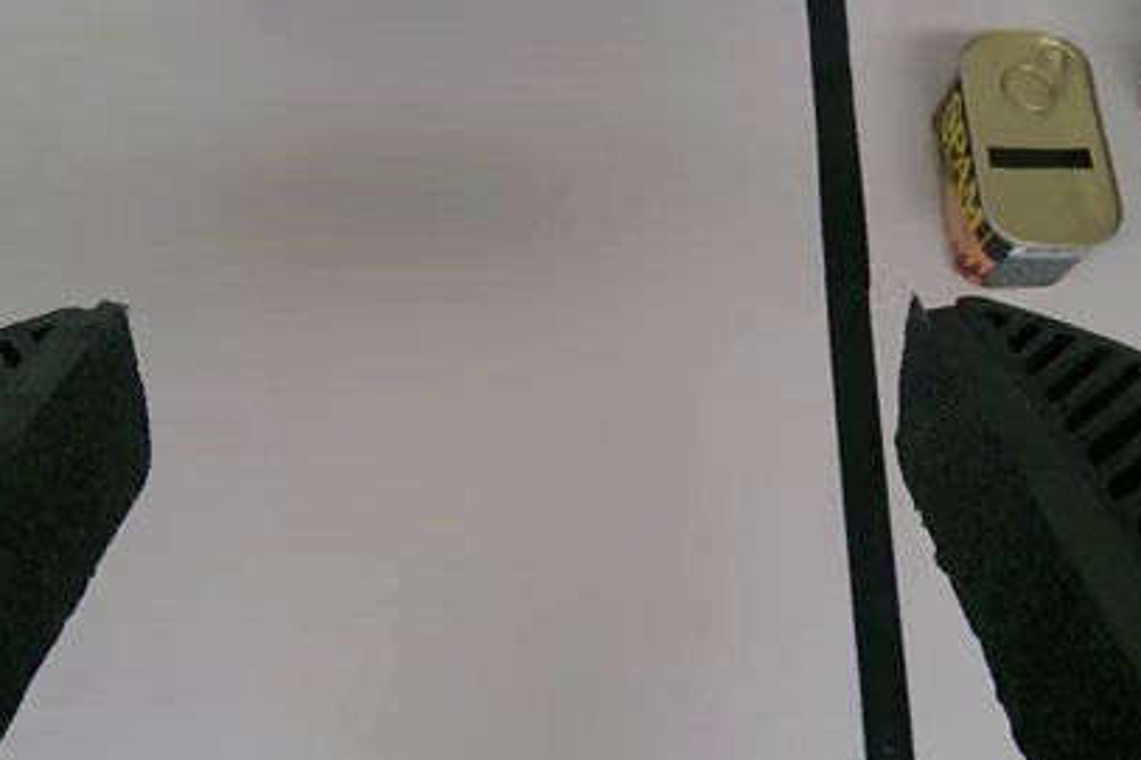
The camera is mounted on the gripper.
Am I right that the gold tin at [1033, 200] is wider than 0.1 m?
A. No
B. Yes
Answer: A
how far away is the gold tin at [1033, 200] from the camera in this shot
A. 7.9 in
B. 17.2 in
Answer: B
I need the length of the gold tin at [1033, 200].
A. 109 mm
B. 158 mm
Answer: A
